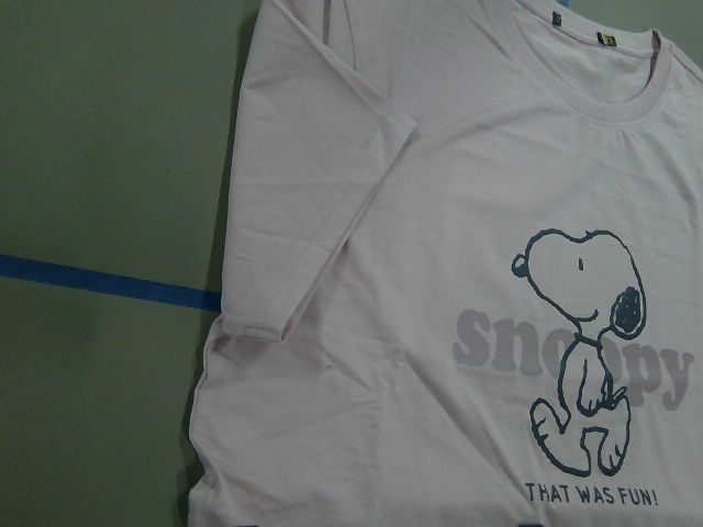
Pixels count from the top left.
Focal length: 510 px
Q: Between the surface at (264, 309) and the surface at (355, 102), which is nearer the lens?
A: The surface at (264, 309), by the look of it.
Q: Please report how much more distance separates the camera from the surface at (528, 410) than from the surface at (73, 504).
A: Something like 10cm.
Q: Quick one: depth of the surface at (484, 24)?
A: 38cm.
